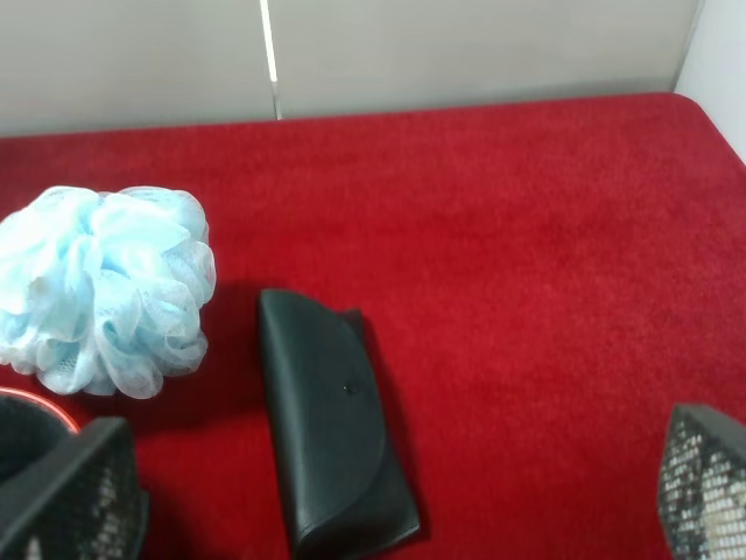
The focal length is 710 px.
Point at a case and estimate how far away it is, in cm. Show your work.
Pixel: (332, 420)
Opposite edges: (272, 431), (382, 412)
Span in pixels = √((382 − 272)² + (431 − 412)²) = 112 px
Actual span ≈ 6.3 cm
Distance from the camera = focal length × actual span ÷ span in pixels = 710 × 6.3 ÷ 112 = 39.9 cm
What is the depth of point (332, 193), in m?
0.58
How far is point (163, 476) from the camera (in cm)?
41.3
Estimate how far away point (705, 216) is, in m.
0.57
